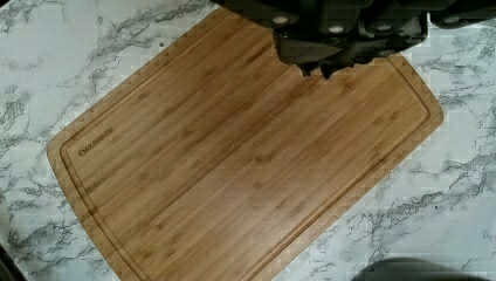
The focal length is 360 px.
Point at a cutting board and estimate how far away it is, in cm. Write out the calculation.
Location: (225, 155)
Endpoints: (167, 48), (316, 236)
Apparent size = sqrt((316 - 167)**2 + (236 - 48)**2) = 240 px
Actual size ~ 29.3 cm
Distance = focal length * actual size / apparent size = 360 * 29.3 / 240 = 44.0 cm
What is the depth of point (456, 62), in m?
0.457
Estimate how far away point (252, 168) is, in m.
0.422
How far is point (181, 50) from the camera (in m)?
0.459
